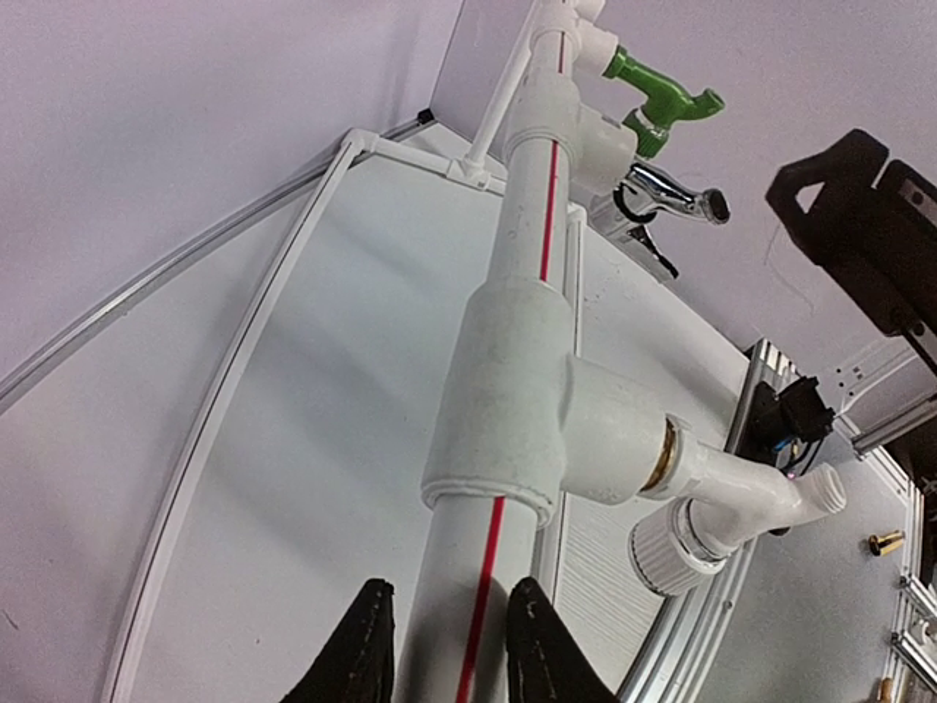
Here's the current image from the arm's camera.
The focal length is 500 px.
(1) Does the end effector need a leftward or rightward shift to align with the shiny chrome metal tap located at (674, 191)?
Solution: right
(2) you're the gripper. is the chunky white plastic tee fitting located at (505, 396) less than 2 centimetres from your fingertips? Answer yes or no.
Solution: no
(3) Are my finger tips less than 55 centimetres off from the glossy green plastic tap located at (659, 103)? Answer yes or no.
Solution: yes
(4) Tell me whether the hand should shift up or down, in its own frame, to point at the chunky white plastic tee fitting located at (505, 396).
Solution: up
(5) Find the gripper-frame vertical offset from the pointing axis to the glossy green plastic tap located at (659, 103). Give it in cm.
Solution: up: 11.0 centimetres
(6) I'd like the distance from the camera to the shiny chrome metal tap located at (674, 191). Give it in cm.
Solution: 23.0 centimetres
